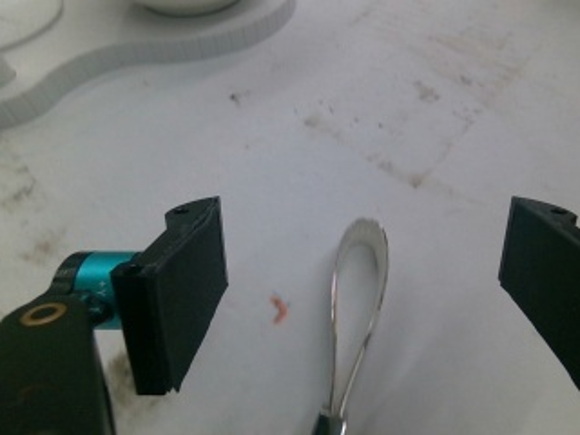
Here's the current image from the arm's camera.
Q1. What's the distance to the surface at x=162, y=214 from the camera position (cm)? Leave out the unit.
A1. 18.8

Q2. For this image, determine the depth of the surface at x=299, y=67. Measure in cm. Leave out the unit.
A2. 25.4

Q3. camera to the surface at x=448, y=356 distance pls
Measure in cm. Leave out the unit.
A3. 14.1

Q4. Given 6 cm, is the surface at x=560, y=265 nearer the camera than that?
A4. nope

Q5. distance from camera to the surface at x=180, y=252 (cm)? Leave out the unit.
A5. 8.1

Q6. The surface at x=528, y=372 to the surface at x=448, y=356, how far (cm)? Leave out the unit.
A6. 2.9

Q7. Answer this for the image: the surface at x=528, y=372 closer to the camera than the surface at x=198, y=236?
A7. nope

